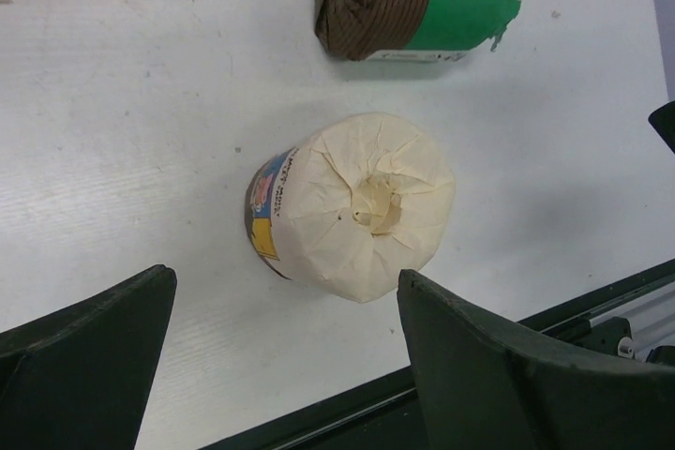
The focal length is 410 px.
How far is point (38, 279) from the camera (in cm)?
27.8
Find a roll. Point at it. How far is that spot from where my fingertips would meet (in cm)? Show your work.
Where the fingertips would meet: pixel (283, 276), depth ≈ 14.9 cm
Roll: pixel (414, 30), depth ≈ 29.2 cm
Ahead = object depth − fingertip depth = 29.2 − 14.9 = 14.3 cm
Right of the fingertips ≈ 9.0 cm
Down from the fingertips ≈ -16.2 cm
Distance = √(ahead² + right² + down²) = √(14.3² + 9.0² + (-16.2)²) = 23.4 cm
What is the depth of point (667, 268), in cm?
51.7
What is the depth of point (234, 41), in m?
0.326
